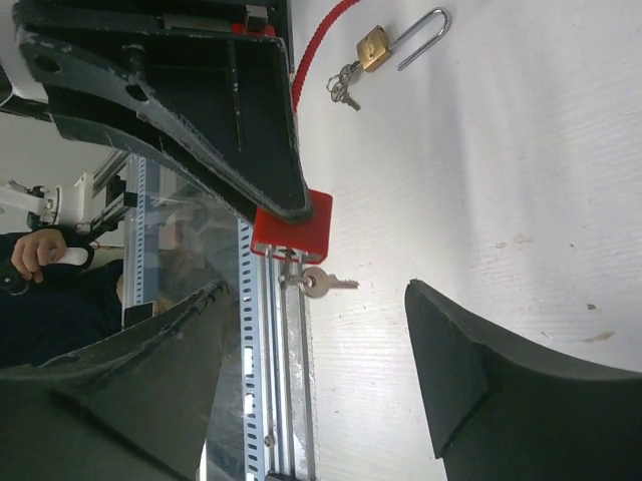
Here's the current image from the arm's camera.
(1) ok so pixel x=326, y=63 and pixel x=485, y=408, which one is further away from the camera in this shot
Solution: pixel x=326, y=63
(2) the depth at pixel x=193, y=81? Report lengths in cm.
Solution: 16.5cm
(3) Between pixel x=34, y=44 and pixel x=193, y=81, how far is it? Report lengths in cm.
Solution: 5.5cm
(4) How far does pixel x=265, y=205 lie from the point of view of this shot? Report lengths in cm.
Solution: 16.3cm
